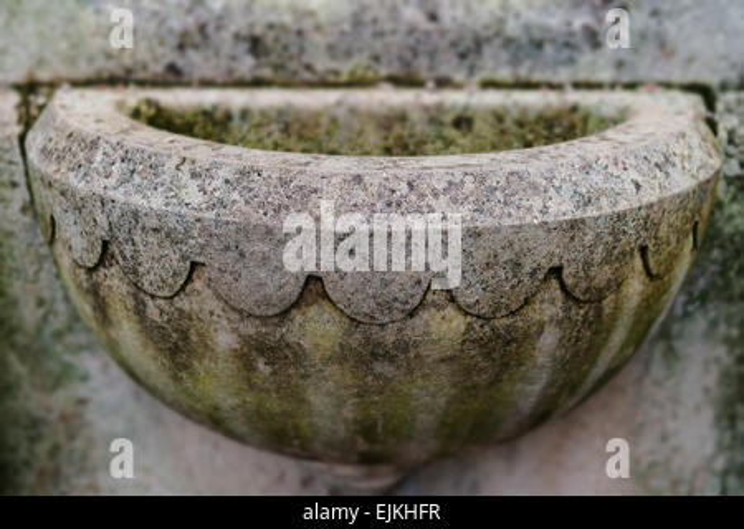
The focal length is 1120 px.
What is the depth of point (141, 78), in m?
1.133
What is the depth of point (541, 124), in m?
1.109
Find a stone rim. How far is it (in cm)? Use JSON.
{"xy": [260, 189], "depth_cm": 80.1}
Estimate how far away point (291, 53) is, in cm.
114.0
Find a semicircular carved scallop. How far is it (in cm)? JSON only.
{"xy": [377, 293], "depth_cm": 79.1}
